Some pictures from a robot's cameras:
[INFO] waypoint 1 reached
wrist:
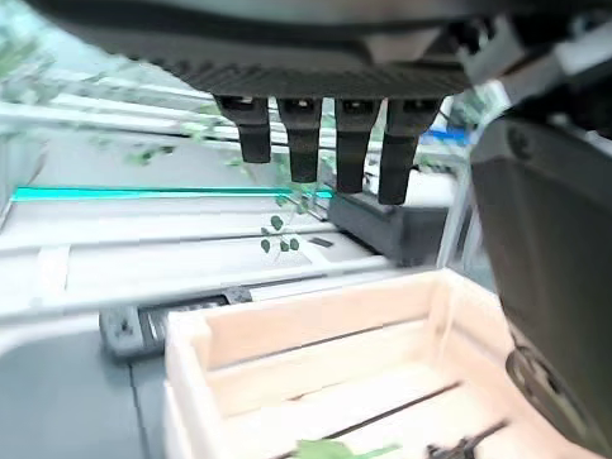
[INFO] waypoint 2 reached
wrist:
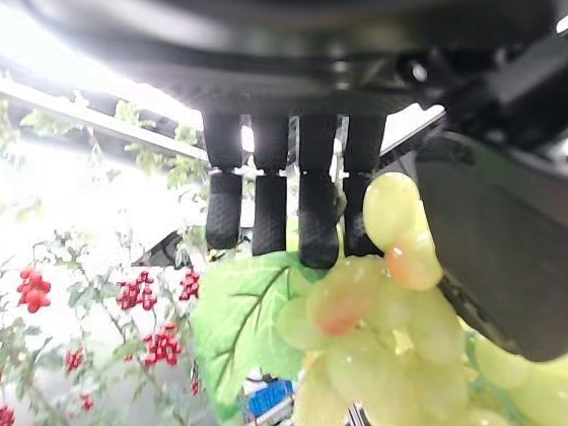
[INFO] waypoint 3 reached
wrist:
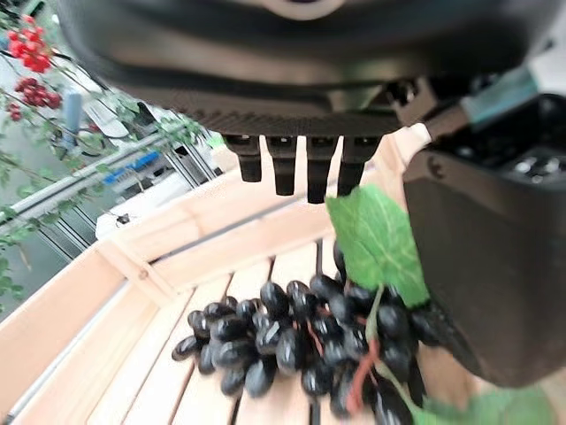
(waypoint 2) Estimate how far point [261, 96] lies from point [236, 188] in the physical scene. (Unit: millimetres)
72 mm

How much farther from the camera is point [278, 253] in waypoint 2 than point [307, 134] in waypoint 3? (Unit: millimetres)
38 mm

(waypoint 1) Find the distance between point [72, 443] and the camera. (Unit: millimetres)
347 mm

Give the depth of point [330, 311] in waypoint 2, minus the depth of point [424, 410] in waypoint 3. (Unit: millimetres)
-58 mm

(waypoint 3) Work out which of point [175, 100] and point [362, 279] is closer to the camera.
point [175, 100]

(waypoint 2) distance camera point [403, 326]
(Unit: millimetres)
88 mm

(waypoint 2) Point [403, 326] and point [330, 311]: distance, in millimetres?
21 mm

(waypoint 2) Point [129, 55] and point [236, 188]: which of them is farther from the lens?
point [236, 188]

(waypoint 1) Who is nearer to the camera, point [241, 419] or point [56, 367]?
point [241, 419]

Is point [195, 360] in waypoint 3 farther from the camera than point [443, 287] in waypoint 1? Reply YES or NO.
NO

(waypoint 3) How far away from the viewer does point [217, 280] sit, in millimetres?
381 mm

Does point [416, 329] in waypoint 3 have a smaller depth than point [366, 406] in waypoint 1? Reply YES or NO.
YES

